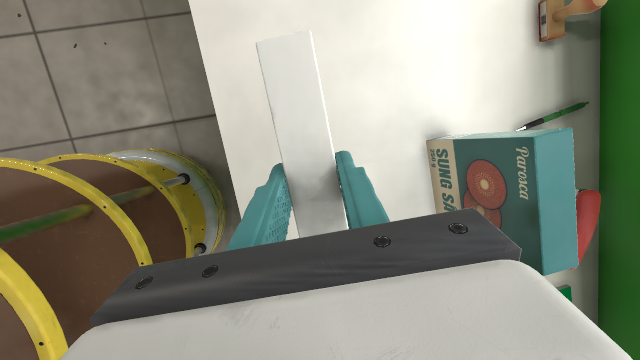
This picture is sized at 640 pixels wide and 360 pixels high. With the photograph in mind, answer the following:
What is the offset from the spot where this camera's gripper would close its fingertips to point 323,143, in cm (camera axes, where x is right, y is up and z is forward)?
(0.7, 1.7, -2.9)

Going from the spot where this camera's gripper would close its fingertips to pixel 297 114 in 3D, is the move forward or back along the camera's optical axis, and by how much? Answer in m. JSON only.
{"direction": "back", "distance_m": 0.031}

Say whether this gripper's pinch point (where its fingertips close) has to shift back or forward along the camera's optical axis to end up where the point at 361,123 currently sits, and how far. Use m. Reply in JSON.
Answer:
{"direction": "forward", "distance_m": 0.193}

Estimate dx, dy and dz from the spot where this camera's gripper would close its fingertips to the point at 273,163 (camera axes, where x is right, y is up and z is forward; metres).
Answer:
(-0.067, 0.019, 0.186)

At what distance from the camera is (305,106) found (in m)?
0.153

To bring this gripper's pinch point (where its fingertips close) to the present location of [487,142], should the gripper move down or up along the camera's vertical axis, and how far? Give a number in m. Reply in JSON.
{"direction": "up", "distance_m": 0.035}

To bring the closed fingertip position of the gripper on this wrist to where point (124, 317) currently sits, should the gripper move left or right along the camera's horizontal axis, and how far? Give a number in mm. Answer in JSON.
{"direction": "left", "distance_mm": 46}

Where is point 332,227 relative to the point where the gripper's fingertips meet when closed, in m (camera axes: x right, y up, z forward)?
(0.013, -0.039, -0.019)

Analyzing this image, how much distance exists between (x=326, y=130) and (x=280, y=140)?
0.030 metres

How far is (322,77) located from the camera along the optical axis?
0.362 meters

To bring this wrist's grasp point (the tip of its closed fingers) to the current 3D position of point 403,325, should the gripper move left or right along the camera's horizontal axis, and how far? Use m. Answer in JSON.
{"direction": "right", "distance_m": 0.020}

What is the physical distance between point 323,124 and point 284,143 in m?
0.028

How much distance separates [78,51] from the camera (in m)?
1.047

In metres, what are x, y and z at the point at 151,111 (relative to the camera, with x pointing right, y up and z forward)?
(-0.773, 0.314, 1.113)

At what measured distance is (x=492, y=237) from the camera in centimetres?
6.1

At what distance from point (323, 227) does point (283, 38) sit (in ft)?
0.402

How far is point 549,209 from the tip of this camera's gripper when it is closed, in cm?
22.9

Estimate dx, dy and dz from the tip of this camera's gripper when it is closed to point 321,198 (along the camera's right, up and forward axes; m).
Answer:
(0.006, -0.019, -0.022)

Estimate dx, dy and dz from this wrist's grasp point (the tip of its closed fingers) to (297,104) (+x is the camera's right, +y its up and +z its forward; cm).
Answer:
(-1.0, 4.1, -3.2)

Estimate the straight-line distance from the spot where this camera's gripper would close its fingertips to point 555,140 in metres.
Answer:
0.223
